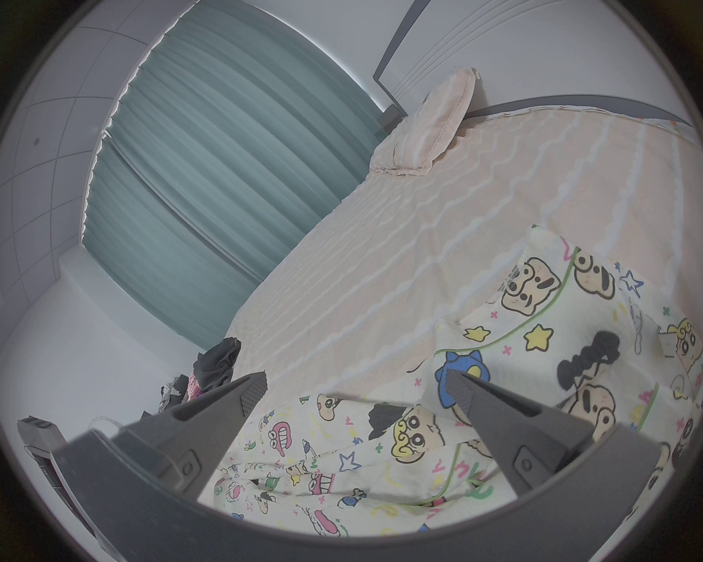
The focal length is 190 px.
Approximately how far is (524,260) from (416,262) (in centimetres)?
14.8

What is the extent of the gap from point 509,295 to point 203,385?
2.747 feet

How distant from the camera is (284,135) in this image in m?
1.120

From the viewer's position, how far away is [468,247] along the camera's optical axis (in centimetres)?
21.1

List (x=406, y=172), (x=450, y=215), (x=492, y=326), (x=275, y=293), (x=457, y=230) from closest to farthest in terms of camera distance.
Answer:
(x=492, y=326), (x=457, y=230), (x=450, y=215), (x=406, y=172), (x=275, y=293)

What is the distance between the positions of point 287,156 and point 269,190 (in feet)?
0.959

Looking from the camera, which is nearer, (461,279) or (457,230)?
(461,279)

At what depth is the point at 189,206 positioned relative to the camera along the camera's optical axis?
1251 mm

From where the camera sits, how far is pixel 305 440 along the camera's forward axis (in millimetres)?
194

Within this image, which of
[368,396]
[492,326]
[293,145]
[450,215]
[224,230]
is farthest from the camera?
[224,230]

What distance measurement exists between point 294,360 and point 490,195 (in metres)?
0.445

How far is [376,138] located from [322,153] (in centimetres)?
44.4

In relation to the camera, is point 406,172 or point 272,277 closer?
point 406,172

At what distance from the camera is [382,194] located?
0.601 meters

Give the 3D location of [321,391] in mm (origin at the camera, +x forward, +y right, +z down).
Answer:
(234, -40, 149)

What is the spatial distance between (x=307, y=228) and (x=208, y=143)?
108.6 cm

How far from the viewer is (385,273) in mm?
312

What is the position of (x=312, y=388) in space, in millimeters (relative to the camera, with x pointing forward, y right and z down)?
(250, -56, 155)

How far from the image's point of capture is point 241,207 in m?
1.334

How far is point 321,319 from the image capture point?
1.215 ft

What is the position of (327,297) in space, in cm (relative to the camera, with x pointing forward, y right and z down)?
(41.3, -5.3, 3.5)

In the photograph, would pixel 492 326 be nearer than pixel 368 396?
Yes

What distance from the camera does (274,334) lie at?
50.8 centimetres
